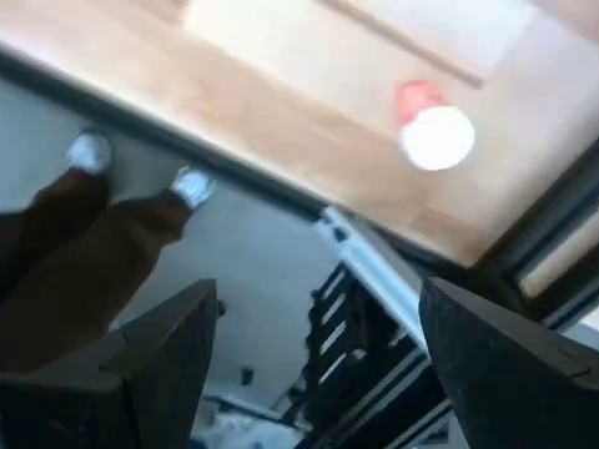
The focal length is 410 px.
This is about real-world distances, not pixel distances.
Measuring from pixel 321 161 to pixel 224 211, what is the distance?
0.622 m

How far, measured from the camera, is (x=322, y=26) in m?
0.207

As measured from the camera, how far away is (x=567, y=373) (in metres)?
0.060

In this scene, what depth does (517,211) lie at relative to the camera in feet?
0.854

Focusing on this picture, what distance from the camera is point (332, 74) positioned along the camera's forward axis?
0.721 ft

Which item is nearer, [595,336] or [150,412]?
[150,412]

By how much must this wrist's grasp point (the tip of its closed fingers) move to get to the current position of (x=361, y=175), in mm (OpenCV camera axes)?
(32, -49, 144)

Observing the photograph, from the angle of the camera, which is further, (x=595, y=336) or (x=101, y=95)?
(x=595, y=336)

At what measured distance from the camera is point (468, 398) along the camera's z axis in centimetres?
8.5

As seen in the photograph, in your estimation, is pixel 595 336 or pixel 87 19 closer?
pixel 87 19

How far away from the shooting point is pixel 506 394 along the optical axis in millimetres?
73

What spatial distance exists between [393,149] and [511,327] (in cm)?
17.9

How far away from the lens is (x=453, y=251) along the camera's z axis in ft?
0.923

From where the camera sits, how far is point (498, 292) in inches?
10.76

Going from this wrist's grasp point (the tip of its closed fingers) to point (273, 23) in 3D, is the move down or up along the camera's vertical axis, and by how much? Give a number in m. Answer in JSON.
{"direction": "up", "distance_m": 0.123}

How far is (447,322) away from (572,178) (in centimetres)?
19.7

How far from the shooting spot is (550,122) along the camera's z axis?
8.95 inches

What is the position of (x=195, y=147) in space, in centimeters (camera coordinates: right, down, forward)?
(-6.5, -4.8, 24.9)

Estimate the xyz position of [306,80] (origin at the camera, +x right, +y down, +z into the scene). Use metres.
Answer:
(0.004, -0.079, 0.222)

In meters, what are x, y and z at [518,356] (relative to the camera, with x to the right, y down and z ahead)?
(0.037, 0.022, 0.070)

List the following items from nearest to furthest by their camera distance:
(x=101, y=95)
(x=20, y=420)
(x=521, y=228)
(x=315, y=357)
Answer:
(x=20, y=420) → (x=101, y=95) → (x=521, y=228) → (x=315, y=357)

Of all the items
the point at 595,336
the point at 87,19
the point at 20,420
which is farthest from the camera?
the point at 595,336

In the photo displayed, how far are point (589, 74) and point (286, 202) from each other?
0.586 feet

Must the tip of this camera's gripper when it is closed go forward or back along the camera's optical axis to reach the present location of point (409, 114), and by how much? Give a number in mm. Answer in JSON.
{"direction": "forward", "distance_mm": 108}

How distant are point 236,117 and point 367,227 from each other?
108 mm

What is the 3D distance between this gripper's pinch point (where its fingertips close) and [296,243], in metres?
0.790

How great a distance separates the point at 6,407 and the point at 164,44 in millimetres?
219
